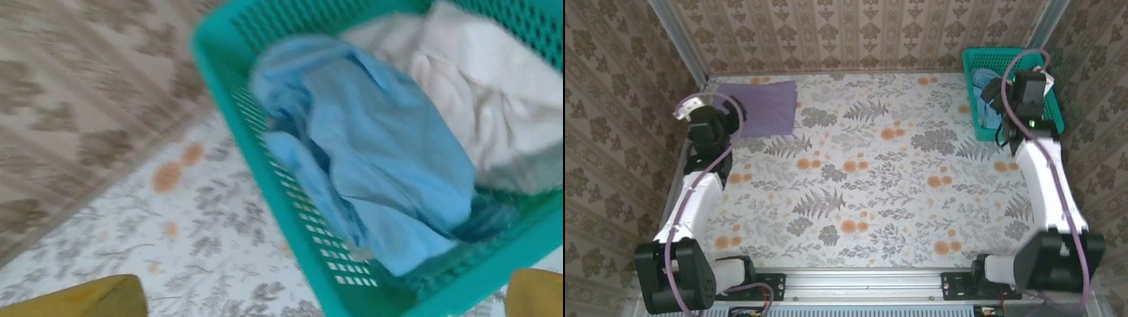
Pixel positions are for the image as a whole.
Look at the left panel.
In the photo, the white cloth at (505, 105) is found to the right of the gripper.
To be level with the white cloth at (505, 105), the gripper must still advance 239 mm.
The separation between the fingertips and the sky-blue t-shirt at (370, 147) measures 181 mm.
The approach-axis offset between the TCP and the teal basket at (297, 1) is 388 mm.
